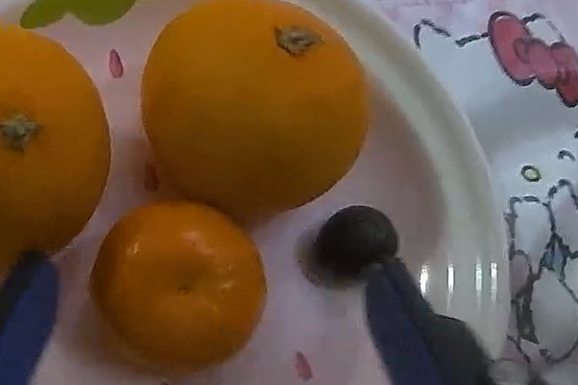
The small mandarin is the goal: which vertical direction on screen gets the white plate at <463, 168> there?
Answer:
Down
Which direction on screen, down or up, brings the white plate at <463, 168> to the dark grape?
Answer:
Down
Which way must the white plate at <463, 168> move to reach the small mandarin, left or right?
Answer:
Left
